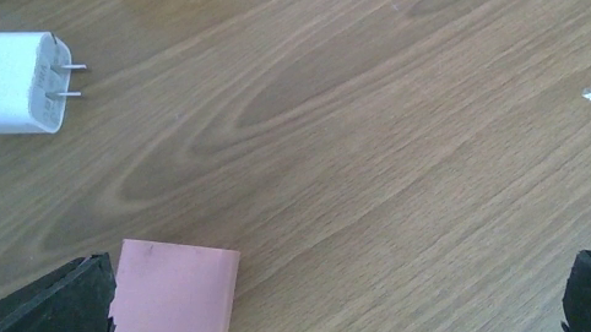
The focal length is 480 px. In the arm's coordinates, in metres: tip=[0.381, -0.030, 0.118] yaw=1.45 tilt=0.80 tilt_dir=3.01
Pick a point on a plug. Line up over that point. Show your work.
Plug: at (6, 80)
Going straight down, the gripper lands at: (333, 287)
Error right in the picture ≈ -0.133 m
Error up in the picture ≈ 0.080 m
Picture right, in the arm's axes = (cos(yaw), sin(yaw)) = (cos(1.45), sin(1.45)) = (0.121, 0.993)
Picture up, in the arm's axes = (-sin(yaw), cos(yaw)) = (-0.993, 0.121)
Move = error right · picture right + error up · picture up = -0.133 · (0.121, 0.993) + 0.080 · (-0.993, 0.121) = (-0.096, -0.122) m
Goal = tip + move = (0.381, -0.030) + (-0.096, -0.122) = (0.285, -0.152) m
Distance to move = √((-0.096)² + (-0.122)²) = 0.155 m
Already lined up (within 0.02 m)? 0.155 ≥ 0.02, so no
